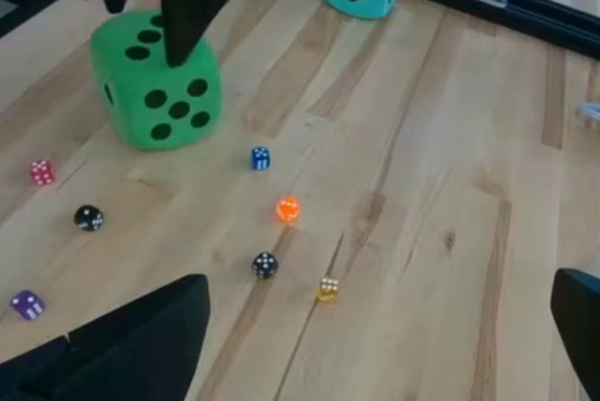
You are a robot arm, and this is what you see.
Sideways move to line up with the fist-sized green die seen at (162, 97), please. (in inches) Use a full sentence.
The lateral offset of the fist-sized green die seen at (162, 97) from the gripper fingertips is 6 in to the left.

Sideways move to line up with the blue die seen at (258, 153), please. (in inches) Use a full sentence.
The lateral offset of the blue die seen at (258, 153) from the gripper fingertips is 3 in to the left.

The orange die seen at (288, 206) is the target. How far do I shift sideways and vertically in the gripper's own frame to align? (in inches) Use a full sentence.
To line the gripper up with the orange die seen at (288, 206) in its own frame, it should move 2 in to the left and 3 in down.

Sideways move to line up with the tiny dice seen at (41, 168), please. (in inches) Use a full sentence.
The lateral offset of the tiny dice seen at (41, 168) from the gripper fingertips is 9 in to the left.

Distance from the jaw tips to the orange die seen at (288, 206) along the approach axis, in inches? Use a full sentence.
Depth-wise, along the approach, the orange die seen at (288, 206) lies in front of the fingers by 10 in.

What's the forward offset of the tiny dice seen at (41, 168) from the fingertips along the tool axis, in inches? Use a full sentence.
The axial distance from the jaws to the tiny dice seen at (41, 168) is 10 in.

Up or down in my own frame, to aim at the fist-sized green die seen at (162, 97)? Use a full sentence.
Seen from the hand camera, aiming at the fist-sized green die seen at (162, 97) calls for a shift up.

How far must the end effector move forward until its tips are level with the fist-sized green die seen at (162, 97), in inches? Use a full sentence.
The approach-axis offset between the TCP and the fist-sized green die seen at (162, 97) is 10 in.

